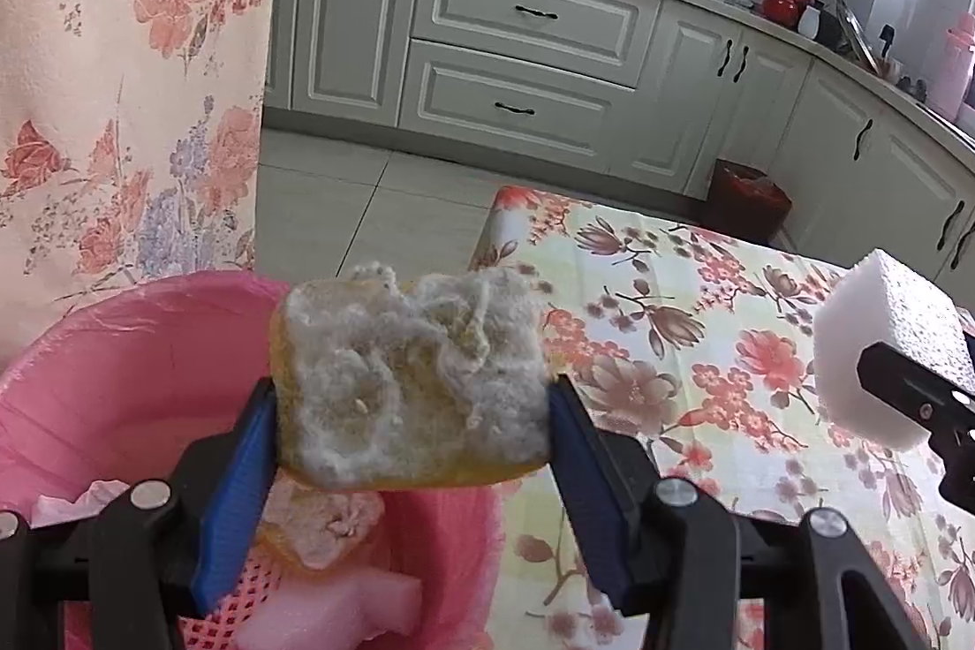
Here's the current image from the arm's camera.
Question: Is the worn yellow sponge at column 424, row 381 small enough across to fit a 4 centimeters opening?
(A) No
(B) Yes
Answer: (A)

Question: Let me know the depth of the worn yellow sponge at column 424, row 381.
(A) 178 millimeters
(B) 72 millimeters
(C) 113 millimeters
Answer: (C)

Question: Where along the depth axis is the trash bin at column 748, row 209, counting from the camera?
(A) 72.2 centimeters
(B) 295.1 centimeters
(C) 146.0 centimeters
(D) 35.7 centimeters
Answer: (C)

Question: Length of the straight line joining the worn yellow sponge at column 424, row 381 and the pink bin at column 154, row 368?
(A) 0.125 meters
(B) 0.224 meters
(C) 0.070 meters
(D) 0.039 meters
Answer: (B)

